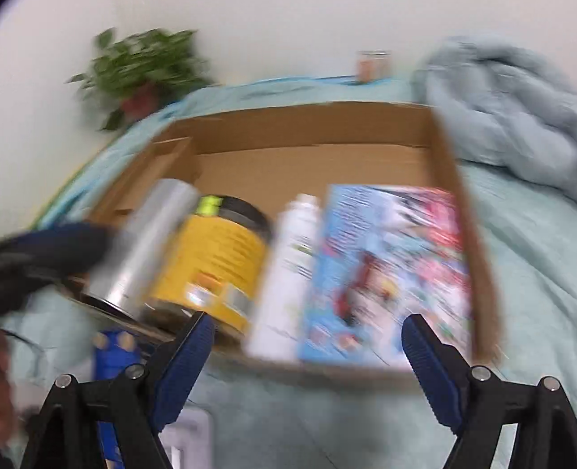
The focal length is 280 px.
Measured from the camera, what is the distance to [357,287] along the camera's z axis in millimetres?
211

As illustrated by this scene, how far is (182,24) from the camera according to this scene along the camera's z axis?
0.706 metres

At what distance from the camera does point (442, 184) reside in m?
0.288

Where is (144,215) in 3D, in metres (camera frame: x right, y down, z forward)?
(-0.149, -0.019, 0.256)

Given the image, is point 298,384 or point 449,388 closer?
point 449,388

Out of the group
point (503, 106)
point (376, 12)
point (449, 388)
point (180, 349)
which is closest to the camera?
point (449, 388)

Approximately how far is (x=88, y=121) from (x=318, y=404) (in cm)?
104.2

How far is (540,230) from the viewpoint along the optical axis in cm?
23.7

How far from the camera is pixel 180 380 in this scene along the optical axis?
0.076 meters

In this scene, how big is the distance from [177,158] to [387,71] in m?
0.656

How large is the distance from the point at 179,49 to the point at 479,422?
3.305 ft

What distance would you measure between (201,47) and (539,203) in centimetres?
104.3

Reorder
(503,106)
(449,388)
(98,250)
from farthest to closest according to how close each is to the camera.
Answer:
(503,106)
(98,250)
(449,388)

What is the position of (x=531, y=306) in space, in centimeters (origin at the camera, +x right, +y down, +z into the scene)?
(23.9, 7.2, 18.5)

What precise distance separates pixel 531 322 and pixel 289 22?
0.929m

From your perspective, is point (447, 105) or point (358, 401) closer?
point (358, 401)

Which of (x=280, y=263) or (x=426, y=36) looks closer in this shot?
(x=280, y=263)

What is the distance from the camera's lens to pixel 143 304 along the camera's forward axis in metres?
0.206

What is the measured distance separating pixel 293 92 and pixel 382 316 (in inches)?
27.35

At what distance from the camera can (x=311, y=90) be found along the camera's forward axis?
2.276 feet

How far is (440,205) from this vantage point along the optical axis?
24.5cm

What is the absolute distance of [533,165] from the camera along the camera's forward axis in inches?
10.90

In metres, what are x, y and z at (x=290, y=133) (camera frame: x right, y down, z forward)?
(0.002, -0.165, 0.429)
